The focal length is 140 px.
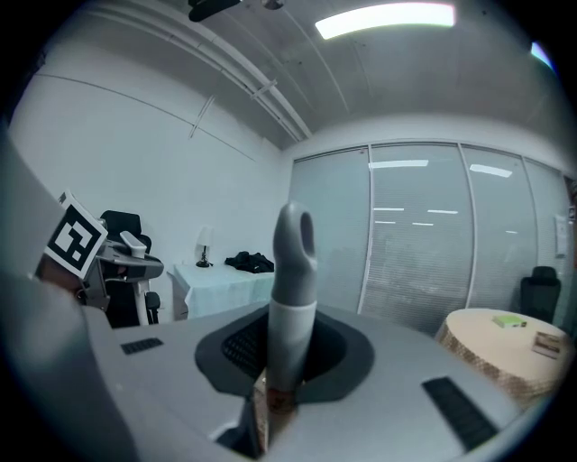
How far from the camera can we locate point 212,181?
128.4 centimetres

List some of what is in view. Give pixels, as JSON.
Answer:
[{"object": "broom handle", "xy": [291, 289]}]

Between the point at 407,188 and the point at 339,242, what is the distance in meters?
0.95

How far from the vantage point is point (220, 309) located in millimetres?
806

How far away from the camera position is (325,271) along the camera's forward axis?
4.930 ft

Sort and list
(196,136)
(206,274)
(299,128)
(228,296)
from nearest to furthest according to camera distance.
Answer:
(228,296) < (206,274) < (196,136) < (299,128)

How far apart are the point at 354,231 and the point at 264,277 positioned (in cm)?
104.4

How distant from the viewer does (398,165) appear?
118.7cm

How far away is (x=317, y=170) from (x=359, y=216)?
84.8cm

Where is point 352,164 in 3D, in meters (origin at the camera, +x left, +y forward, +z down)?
(-0.780, 1.483, -0.837)

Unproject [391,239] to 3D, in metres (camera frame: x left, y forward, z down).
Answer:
(-1.020, 1.172, 0.067)

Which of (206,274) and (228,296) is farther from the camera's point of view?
(206,274)

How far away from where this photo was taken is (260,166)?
181.1 centimetres

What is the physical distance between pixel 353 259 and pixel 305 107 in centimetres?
251.7

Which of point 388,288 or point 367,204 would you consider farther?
point 367,204

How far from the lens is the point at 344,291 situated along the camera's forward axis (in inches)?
53.16

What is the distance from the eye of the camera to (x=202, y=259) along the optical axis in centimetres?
117.7

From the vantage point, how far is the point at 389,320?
1051 mm
